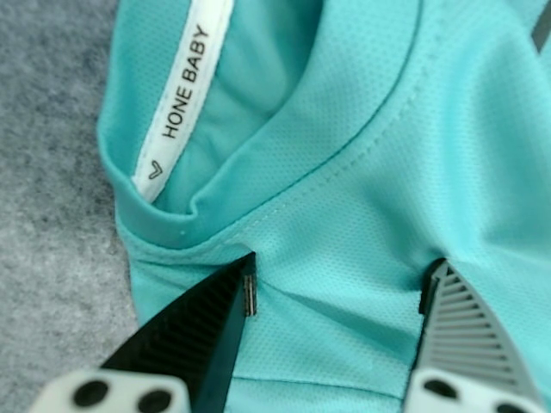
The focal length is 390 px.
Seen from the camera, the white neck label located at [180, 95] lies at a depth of 101 mm.
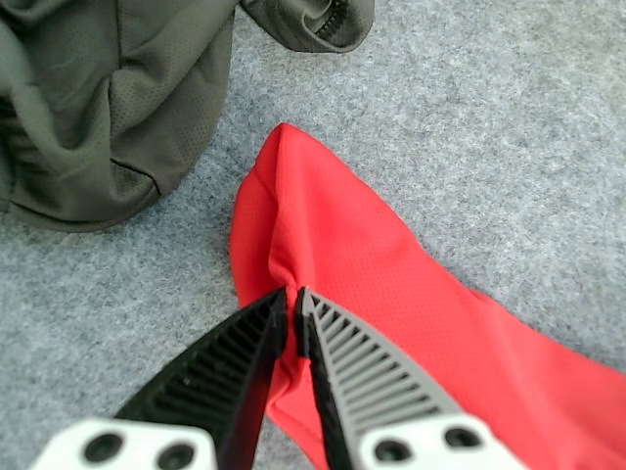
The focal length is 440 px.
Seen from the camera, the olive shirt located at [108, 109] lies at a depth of 139 mm.
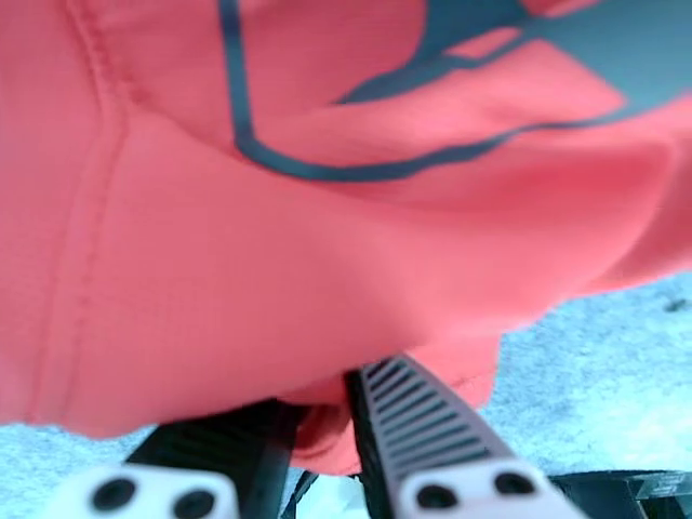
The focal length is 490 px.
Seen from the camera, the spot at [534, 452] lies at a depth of 248 mm.
